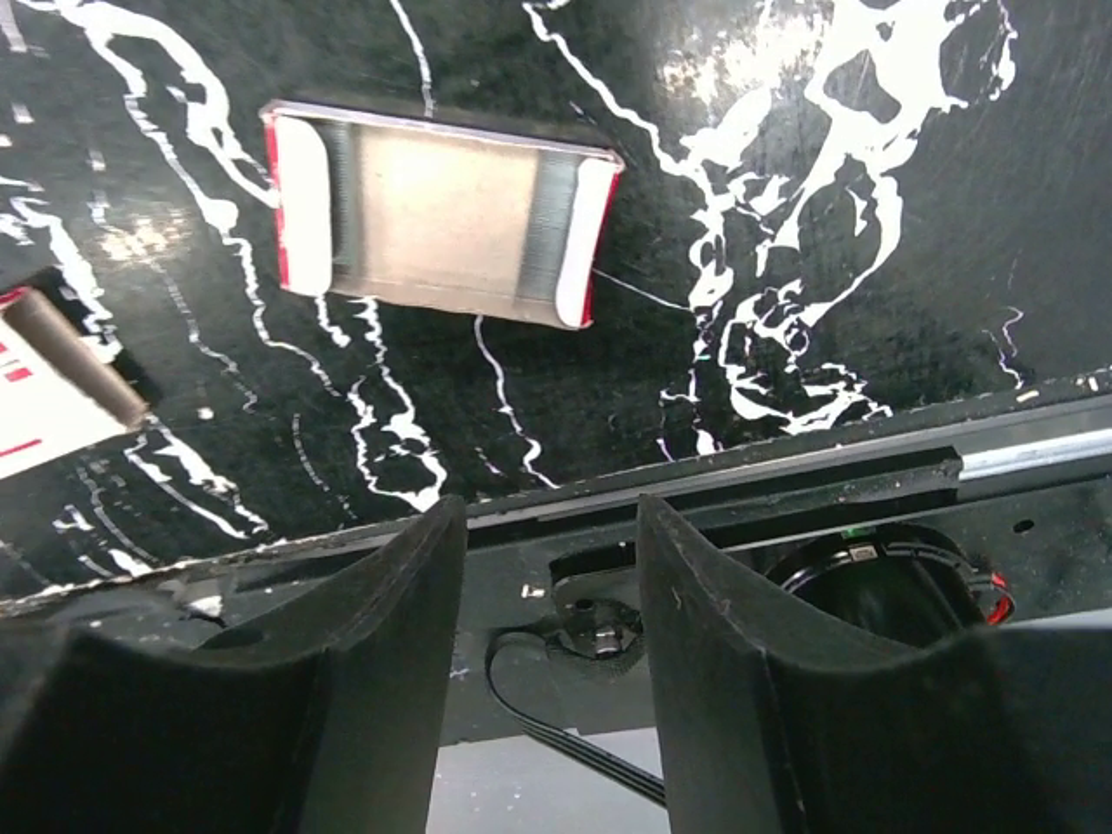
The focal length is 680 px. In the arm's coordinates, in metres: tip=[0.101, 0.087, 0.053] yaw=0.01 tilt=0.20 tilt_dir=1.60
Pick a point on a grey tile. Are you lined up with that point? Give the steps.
Grey tile: at (608, 391)
Where the gripper would land: (552, 398)
Gap right in the image ≈ 0.015 m
Gap up in the image ≈ 0.002 m
Image right, in the arm's axes = (cos(yaw), sin(yaw)) = (cos(0.01), sin(0.01)) = (1.000, 0.010)
Image up, in the arm's axes = (-sin(yaw), cos(yaw)) = (-0.010, 1.000)
Move = gap right · image right + gap up · image up = 0.015 · (1.000, 0.010) + 0.002 · (-0.010, 1.000) = (0.015, 0.002) m
New position = tip + move = (0.101, 0.087) + (0.015, 0.002) = (0.116, 0.089) m
Distance to move = √(0.015² + 0.002²) = 0.015 m
Lined up (within 0.02 m)? 0.015 < 0.02, so yes
